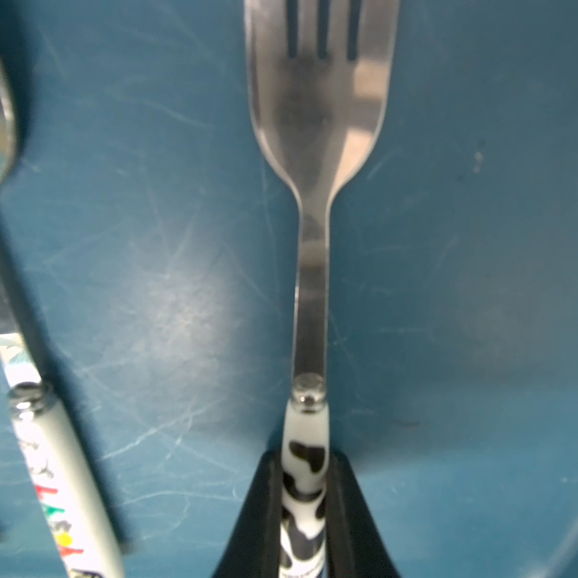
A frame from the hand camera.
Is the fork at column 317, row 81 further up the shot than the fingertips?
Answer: yes
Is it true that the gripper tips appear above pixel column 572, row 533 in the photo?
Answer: yes
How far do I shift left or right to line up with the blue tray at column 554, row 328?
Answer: right: 6 centimeters
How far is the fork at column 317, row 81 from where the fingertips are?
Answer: approximately 9 centimeters
